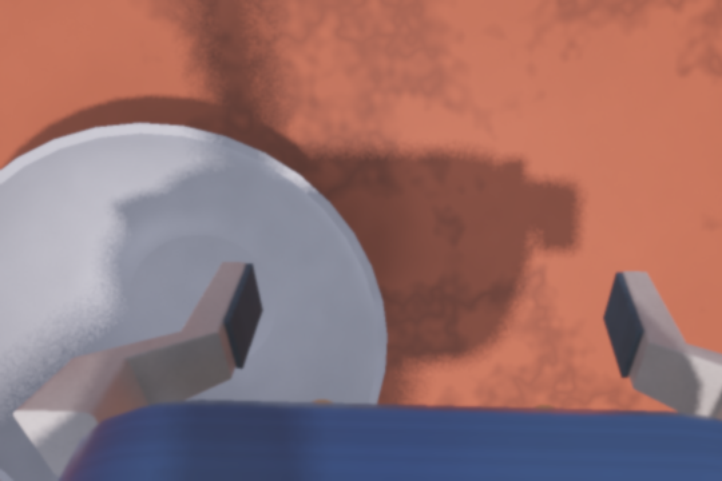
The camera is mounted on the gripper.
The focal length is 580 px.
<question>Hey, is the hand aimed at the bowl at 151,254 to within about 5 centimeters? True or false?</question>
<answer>false</answer>
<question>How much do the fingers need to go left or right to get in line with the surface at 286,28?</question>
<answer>left 5.8 centimeters</answer>
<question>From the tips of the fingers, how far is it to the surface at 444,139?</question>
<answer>11.3 centimeters</answer>
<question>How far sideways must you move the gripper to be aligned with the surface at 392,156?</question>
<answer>left 1.8 centimeters</answer>
